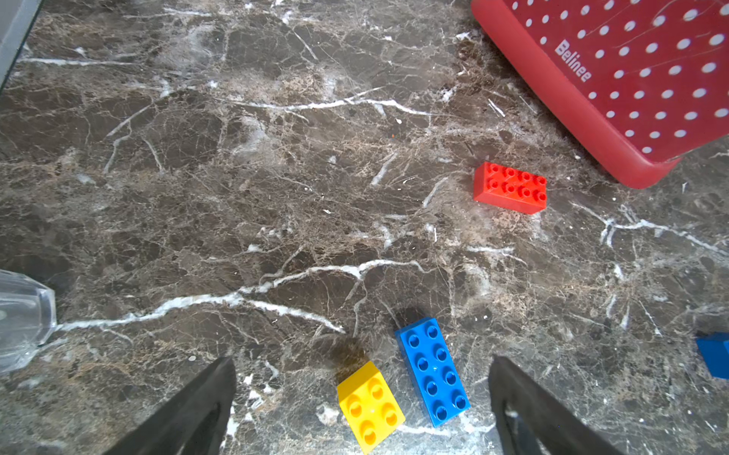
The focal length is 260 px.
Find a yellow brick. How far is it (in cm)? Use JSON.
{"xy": [370, 410], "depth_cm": 16.1}
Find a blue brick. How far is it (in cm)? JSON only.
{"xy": [423, 348], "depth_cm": 19.4}
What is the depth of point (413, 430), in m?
0.196
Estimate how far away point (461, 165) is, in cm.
26.5
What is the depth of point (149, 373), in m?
0.183
